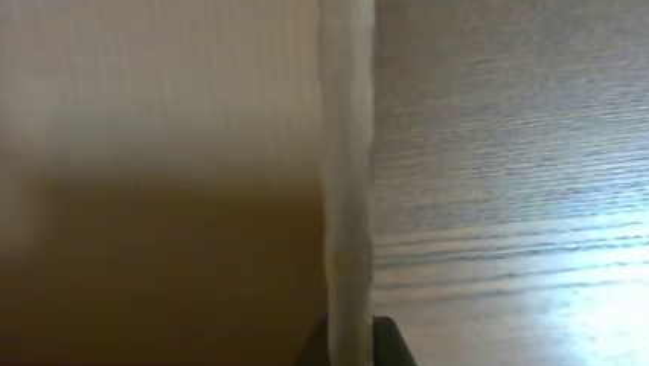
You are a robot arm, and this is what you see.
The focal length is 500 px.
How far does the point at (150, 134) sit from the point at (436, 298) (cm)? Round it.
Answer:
15
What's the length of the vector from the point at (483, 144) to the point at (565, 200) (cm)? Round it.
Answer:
5
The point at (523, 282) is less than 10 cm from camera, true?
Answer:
no
